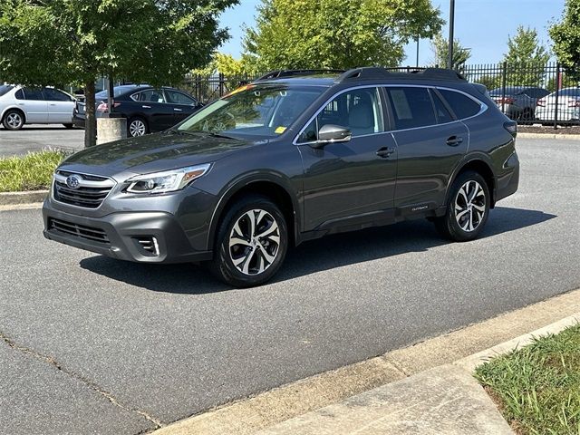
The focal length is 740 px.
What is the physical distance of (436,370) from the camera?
4.13 m

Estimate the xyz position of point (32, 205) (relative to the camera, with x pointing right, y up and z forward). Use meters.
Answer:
(-3.31, 0.16, 9.54)

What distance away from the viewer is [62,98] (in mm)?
25359

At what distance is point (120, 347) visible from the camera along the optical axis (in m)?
4.57

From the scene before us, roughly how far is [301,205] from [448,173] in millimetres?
2006

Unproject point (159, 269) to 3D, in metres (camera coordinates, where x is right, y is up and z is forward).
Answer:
(-1.12, -0.45, 6.42)

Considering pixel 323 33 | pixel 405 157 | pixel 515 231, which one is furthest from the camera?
pixel 323 33

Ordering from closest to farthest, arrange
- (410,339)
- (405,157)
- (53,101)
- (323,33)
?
(410,339) < (405,157) < (53,101) < (323,33)

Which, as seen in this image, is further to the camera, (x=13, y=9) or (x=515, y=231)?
(x=13, y=9)

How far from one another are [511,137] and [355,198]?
2.64 meters

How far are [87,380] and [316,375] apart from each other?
1.27 metres

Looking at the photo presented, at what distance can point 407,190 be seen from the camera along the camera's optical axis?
710cm

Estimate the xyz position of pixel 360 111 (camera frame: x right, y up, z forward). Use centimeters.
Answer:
(65, 97, 686)

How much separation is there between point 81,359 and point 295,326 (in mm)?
1453

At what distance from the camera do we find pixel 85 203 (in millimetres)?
5781

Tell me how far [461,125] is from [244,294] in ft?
10.7

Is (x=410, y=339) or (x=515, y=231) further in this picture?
(x=515, y=231)

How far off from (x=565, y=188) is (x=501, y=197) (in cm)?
411

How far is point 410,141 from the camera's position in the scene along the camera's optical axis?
709cm

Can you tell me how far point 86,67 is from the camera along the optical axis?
12.4 m

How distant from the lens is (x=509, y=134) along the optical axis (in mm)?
8305

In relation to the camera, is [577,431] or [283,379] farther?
[283,379]

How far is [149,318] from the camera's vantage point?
16.9 feet
